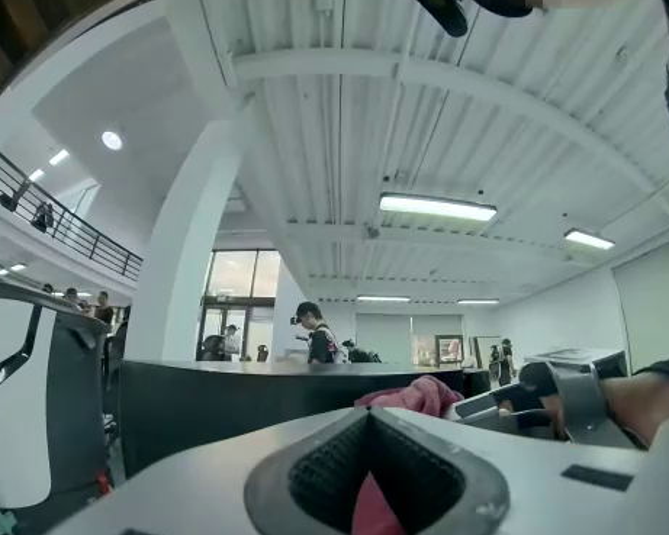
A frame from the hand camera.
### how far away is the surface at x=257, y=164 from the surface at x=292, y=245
1.46 meters.

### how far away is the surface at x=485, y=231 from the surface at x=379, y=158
1.95 meters.

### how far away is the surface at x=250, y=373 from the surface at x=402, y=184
2.36 meters.

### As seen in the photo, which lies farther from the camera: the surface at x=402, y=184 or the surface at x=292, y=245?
The surface at x=292, y=245.

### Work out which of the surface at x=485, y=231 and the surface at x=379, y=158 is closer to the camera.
The surface at x=379, y=158.

